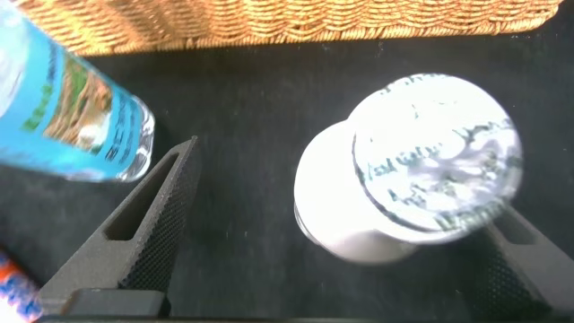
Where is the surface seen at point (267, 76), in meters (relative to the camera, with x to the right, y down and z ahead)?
(-0.012, -0.062, 0.206)

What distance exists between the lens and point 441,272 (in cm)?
16.8

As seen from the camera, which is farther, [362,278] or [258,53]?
[258,53]

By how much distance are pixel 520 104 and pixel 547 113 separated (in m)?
0.017

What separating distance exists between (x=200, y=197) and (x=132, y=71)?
0.110 meters

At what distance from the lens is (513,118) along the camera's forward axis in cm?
18.8

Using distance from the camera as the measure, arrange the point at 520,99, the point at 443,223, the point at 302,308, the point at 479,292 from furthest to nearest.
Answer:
the point at 520,99 > the point at 302,308 > the point at 479,292 > the point at 443,223

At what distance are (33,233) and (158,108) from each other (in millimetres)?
118

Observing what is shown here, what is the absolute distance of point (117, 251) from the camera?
0.075 metres

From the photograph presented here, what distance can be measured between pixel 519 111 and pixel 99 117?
0.253 metres

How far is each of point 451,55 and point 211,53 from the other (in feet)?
0.563

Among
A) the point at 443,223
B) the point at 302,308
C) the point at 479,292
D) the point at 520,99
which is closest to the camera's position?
the point at 443,223

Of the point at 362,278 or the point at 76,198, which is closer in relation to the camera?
the point at 362,278

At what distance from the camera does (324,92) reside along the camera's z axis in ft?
0.655

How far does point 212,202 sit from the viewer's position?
0.189m

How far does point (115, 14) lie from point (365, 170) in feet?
0.660

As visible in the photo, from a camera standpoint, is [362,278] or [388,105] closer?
[388,105]

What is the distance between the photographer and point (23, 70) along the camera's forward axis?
10.6cm

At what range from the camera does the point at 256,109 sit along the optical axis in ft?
0.656

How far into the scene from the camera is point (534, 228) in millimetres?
83

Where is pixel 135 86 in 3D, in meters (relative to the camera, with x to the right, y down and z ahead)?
(-0.109, -0.057, 0.212)

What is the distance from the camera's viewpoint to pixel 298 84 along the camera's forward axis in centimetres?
20.3

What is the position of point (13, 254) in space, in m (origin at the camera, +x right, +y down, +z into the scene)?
(-0.181, 0.060, 0.192)
